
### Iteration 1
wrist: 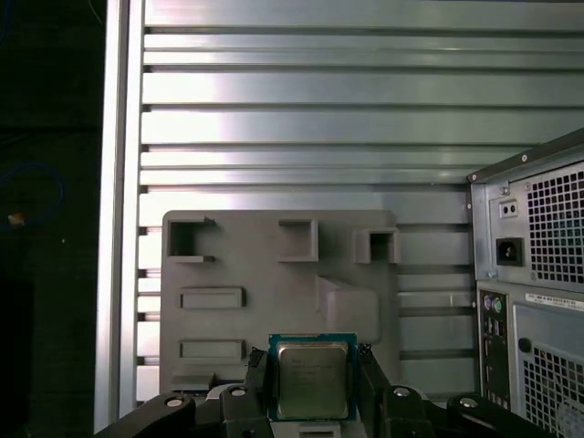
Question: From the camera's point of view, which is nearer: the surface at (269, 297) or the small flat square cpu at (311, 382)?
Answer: small flat square cpu at (311, 382)

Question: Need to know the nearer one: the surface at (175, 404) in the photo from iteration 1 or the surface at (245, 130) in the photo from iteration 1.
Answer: surface at (175, 404) in the photo from iteration 1


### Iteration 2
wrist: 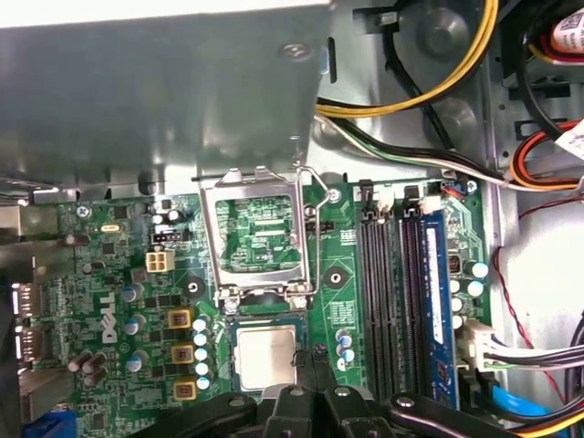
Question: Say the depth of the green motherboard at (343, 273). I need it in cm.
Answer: 19.0

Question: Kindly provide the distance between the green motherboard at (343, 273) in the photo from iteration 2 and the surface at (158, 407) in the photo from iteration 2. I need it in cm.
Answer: 12.1


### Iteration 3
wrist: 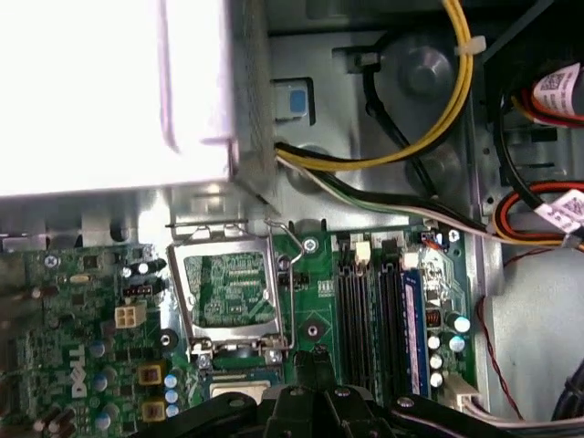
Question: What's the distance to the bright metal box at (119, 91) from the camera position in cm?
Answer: 4.3

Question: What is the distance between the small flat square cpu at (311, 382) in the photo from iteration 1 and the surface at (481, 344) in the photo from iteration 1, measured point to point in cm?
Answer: 24.9

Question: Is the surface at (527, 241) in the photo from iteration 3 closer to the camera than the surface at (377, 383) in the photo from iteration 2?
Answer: yes

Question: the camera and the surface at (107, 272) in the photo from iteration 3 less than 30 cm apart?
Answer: yes

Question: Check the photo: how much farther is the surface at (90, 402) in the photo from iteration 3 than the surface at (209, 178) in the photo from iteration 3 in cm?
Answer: 14.0

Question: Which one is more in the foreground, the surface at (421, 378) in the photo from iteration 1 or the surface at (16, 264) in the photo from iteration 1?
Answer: surface at (421, 378) in the photo from iteration 1

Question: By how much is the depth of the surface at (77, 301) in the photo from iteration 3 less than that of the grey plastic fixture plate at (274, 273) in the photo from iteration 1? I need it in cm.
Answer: 14.9

